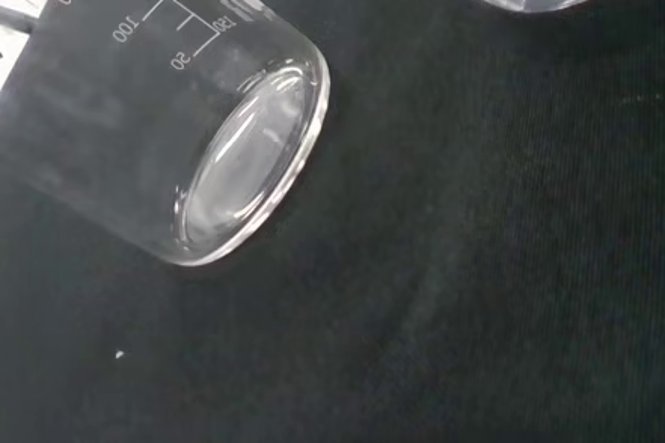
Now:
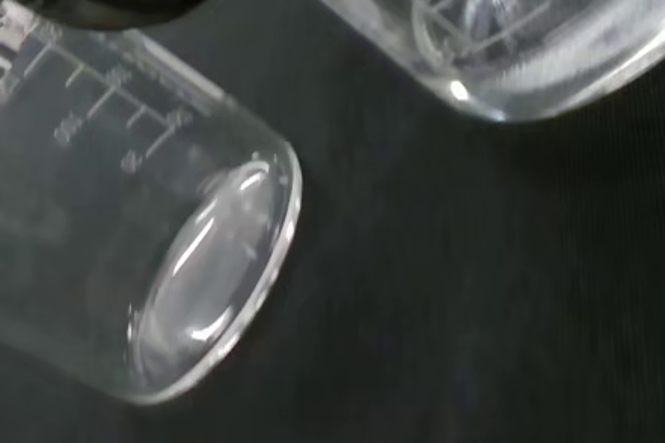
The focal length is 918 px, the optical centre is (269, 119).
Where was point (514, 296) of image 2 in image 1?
[491, 186]
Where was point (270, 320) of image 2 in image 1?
[295, 202]
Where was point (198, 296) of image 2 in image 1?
[235, 181]
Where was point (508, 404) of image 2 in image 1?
[476, 270]
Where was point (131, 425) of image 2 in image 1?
[176, 285]
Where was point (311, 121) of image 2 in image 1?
[341, 30]
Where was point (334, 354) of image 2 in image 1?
[344, 231]
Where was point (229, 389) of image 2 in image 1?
[258, 257]
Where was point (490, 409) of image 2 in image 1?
[462, 274]
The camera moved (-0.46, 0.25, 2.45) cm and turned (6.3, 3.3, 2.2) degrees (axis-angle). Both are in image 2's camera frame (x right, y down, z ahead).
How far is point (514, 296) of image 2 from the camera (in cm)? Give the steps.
Match in image 1: (491, 186)
Lens distortion: small
Without the rotation = (491, 186) rotated by (-6.3, -3.3, -2.2) degrees = (443, 280)
Parallax in x = 443 - 514 = -71 px
Pixels from centre = 443 - 269 = 174 px
Depth = (focal length · move right - pixels from centre · move ahead) / parallax = (918 · (-0.46) - 174 · 2.45) / (-71) = (-422.28 - 426.3) / (-71) = -848.58 / (-71) = 12.0 cm
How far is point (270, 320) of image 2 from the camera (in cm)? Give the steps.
Match in image 1: (295, 202)
Lens distortion: small
Without the rotation = (295, 202) rotated by (-6.3, -3.3, -2.2) degrees = (247, 305)
Parallax in x = 247 - 270 = -23 px
Pixels from centre = 247 - 269 = -22 px
Depth = (focal length · move right - pixels from centre · move ahead) / parallax = (918 · (-0.46) - (-22) · 2.45) / (-23) = (-422.28 - (-53.9)) / (-23) = -368.38 / (-23) = 16.0 cm
